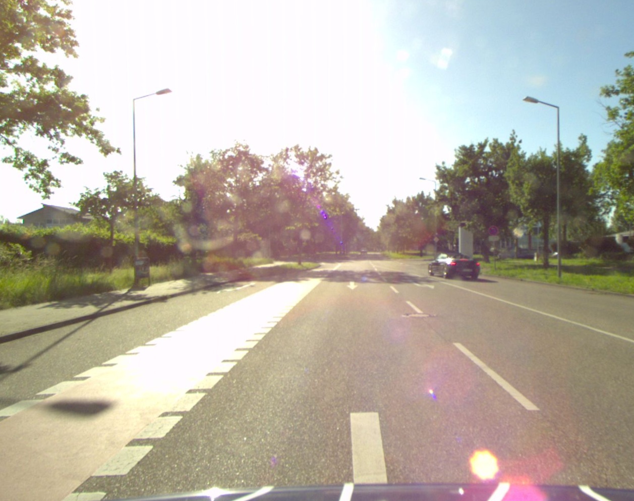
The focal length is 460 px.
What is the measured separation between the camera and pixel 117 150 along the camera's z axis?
1622 centimetres

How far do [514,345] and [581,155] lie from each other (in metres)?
21.7

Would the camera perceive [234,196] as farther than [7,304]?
Yes

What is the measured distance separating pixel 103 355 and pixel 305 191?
3083 cm

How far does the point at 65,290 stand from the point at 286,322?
9.36 m

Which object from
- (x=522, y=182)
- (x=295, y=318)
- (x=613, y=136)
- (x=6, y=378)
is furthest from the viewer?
(x=522, y=182)

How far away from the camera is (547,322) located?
9.95 m

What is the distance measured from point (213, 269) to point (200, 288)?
43.6 feet

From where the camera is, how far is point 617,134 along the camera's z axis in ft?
58.5

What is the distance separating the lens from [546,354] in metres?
6.94

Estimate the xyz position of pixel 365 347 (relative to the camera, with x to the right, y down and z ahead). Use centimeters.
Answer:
(87, 165, 778)

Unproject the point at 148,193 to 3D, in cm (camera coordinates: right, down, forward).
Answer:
(-842, -288, 2407)

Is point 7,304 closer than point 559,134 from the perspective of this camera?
Yes

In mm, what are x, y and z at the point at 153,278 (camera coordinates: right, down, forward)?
(-7790, 1350, 22888)

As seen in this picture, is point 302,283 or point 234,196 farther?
point 234,196

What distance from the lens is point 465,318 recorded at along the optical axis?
10583 mm

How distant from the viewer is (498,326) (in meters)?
9.55

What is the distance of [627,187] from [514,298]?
20.6 ft

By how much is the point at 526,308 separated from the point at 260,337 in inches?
309

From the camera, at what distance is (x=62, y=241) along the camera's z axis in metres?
25.7

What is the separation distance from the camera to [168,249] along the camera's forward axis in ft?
119

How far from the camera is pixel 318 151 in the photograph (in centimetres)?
4077

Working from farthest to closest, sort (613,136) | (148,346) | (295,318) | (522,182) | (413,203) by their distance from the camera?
(413,203)
(522,182)
(613,136)
(295,318)
(148,346)
